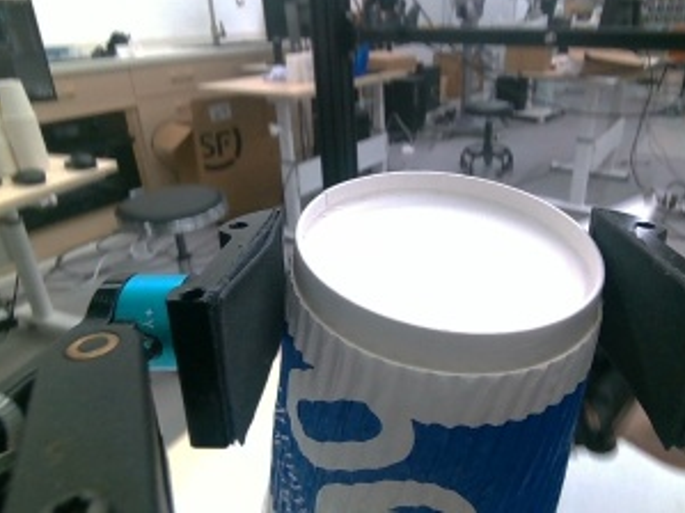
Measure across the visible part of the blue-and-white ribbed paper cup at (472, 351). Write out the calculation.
Actual size ≈ 5.2 cm
Opposite edges: (288, 337), (590, 360)
Apparent size = √((590 − 288)² + (360 − 337)²) = 303 px
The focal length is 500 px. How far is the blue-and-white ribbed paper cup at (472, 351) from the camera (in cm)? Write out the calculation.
Depth = focal length × actual size ÷ apparent size = 500 × 5.2 ÷ 303 = 8.6 cm
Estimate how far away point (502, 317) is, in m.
0.079
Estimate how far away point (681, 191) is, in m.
2.769
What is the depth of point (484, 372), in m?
0.073
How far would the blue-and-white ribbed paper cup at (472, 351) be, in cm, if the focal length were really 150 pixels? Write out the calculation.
Depth = focal length × actual size ÷ apparent size = 150 × 5.2 ÷ 303 = 2.6 cm
